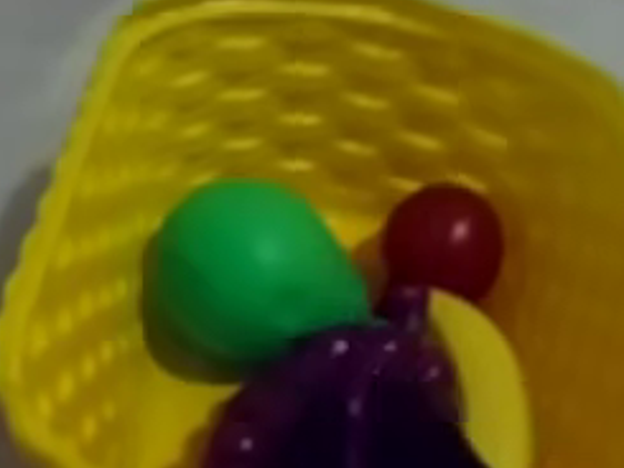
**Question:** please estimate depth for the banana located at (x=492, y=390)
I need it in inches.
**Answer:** Approximately 12.9 inches.

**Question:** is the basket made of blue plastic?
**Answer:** no, the basket is yellow.

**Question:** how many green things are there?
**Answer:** just one

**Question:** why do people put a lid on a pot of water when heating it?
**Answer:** it traps the heat so the water boils faster.

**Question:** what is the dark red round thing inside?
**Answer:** a yellow basket

